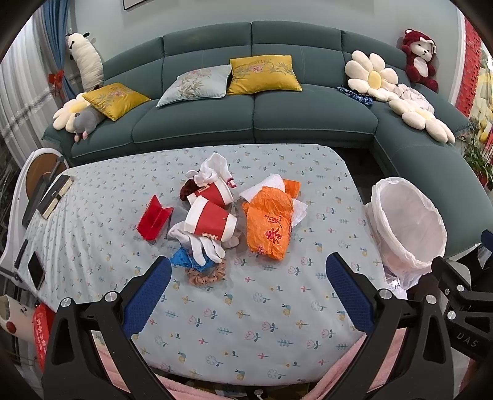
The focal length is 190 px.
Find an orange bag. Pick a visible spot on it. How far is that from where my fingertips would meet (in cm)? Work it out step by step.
Where the fingertips would meet: pixel (246, 249), depth ≈ 13.1 cm
Orange bag: pixel (269, 211), depth ≈ 35.3 cm
Forward = object depth - fingertip depth = 35.3 - 13.1 = 22.2 cm
Right of the fingertips ≈ 4.2 cm
Down from the fingertips ≈ -1.3 cm
Total distance = sqrt(forward^2 + right^2 + down^2) = sqrt(22.2^2 + 4.2^2 + (-1.3)^2) = 22.6 cm
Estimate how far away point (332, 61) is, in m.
1.029
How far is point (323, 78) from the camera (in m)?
1.079
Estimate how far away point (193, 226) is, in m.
0.312
